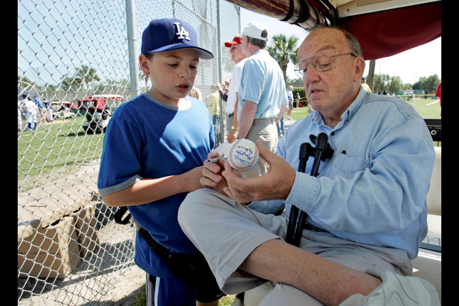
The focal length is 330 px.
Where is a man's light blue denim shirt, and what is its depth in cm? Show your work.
Pixel: (366, 173)
Endpoints: (316, 111), (415, 256)
Size in the image = √((415 - 316)² + (256 - 111)²) = 176 px
Real size ≈ 43.7 cm
Distance = focal length × real size / size in the image = 330 × 43.7 / 176 = 81.9 cm
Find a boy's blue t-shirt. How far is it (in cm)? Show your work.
Pixel: (154, 157)
Endpoints: (151, 273), (156, 100)
Size in the image = √((156 - 151)² + (273 - 100)²) = 173 px
Real size ≈ 49.9 cm
Distance = focal length × real size / size in the image = 330 × 49.9 / 173 = 95.2 cm
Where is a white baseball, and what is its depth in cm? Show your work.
Pixel: (242, 155)
Endpoints: (229, 163), (256, 146)
Size in the image = √((256 - 229)² + (163 - 146)²) = 32 px
Real size ≈ 8.6 cm
Distance = focal length × real size / size in the image = 330 × 8.6 / 32 = 88.7 cm
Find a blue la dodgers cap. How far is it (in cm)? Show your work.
Pixel: (171, 37)
Endpoints: (143, 32), (213, 55)
Size in the image = √((213 - 143)² + (55 - 32)²) = 74 px
Real size ≈ 20.9 cm
Distance = focal length × real size / size in the image = 330 × 20.9 / 74 = 93.2 cm
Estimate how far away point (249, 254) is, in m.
0.77
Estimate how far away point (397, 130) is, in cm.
85.8
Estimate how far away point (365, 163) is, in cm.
88.9
